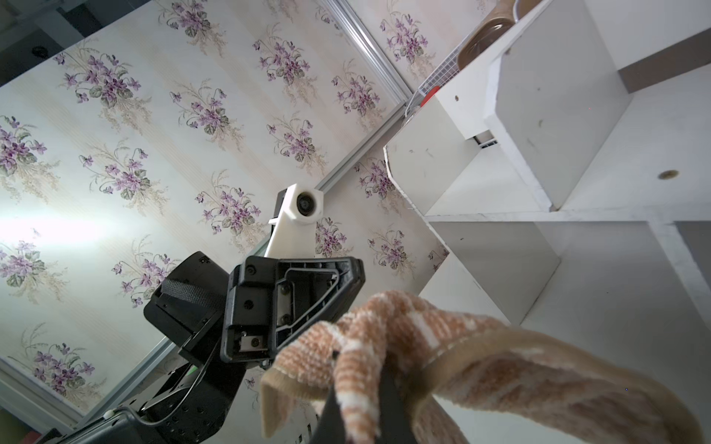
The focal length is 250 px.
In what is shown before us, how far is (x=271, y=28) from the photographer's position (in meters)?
0.664

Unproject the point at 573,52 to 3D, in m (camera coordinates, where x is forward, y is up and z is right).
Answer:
(0.197, 0.125, 0.172)

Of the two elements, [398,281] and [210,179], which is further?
[398,281]

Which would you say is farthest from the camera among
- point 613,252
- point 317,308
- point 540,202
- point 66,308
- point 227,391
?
point 66,308

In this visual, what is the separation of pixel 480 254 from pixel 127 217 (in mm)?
727

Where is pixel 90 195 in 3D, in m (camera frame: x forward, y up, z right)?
(0.534, 0.050, -0.572)

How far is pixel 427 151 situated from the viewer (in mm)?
374

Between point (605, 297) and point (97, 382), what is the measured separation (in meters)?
0.942

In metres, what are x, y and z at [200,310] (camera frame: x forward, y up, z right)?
(0.225, -0.076, -0.141)

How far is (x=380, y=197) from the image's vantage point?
725mm

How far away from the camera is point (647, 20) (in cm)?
19.2

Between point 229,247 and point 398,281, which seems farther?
point 398,281

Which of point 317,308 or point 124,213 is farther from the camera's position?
point 124,213

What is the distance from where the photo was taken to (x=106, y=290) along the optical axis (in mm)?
534

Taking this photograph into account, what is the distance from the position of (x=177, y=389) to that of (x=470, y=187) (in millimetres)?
381

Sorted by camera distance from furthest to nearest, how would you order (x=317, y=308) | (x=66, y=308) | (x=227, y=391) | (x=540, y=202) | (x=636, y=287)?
(x=66, y=308) > (x=636, y=287) > (x=227, y=391) > (x=540, y=202) > (x=317, y=308)

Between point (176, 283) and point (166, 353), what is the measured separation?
1.510 ft

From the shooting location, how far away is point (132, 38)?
0.568 metres

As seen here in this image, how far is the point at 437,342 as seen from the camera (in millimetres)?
75

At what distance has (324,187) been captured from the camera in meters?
0.659

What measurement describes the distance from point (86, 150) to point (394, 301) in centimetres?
76.4

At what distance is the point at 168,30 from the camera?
591 mm

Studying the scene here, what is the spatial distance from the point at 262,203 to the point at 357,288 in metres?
0.552
